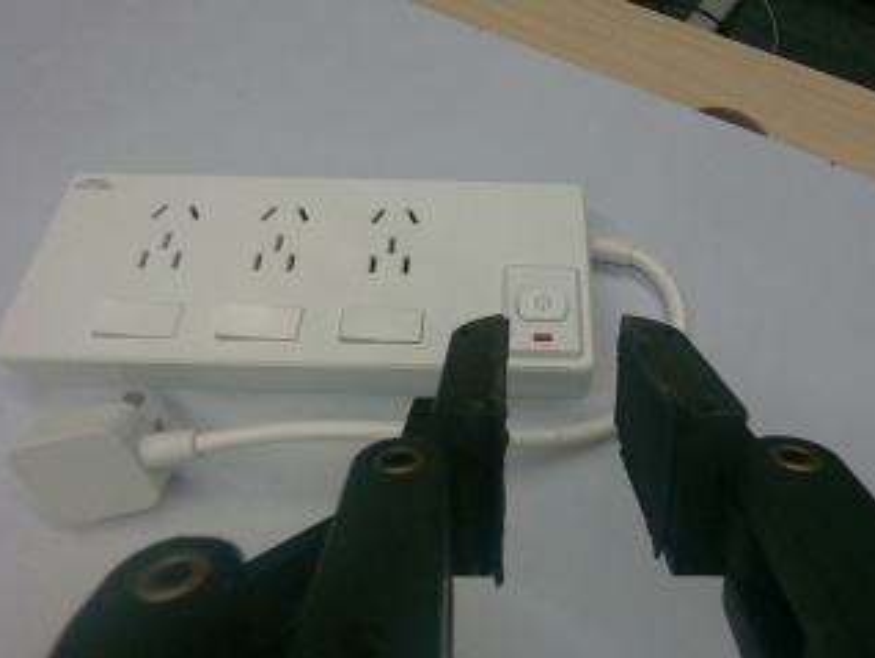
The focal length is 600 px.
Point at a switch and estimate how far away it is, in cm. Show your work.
Position in the image: (125, 317)
Opposite edges: (94, 319), (177, 319)
Size in the image = 177 - 94 = 83 px
True size ~ 3.0 cm
Depth = focal length * true size / size in the image = 600 * 3.0 / 83 = 21.7 cm
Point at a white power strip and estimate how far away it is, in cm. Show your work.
Position in the image: (229, 282)
Opposite edges: (24, 278), (588, 291)
Size in the image = sqrt((588 - 24)**2 + (291 - 278)**2) = 564 px
True size ~ 21.3 cm
Depth = focal length * true size / size in the image = 600 * 21.3 / 564 = 22.7 cm
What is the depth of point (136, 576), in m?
0.058
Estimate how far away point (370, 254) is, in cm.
23.2
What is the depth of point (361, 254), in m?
0.232
